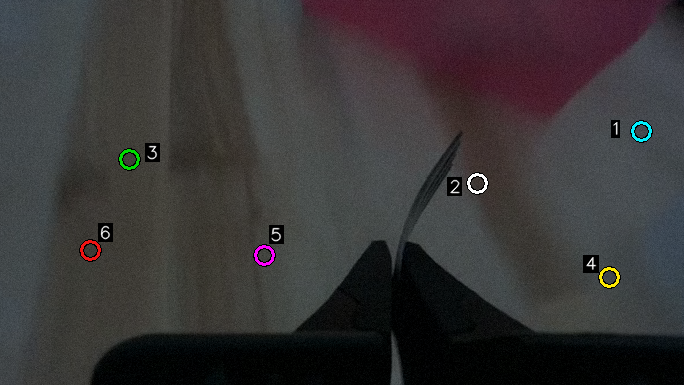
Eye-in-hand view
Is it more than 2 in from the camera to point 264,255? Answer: Yes.
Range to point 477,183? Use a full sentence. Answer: Measured from the camera, point 477,183 is 6.7 in away.
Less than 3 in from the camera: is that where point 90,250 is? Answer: No.
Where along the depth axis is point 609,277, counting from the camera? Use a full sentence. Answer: The distance between the camera and point 609,277 comes out to 5.9 in.
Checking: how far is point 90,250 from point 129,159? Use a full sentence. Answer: The distance separating point 90,250 and point 129,159 is roughly 1.7 in.
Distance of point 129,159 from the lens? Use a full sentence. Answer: Point 129,159 has a depth from the camera of 6.4 in.
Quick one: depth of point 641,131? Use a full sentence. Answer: Point 641,131 is at a depth of 7.8 in.
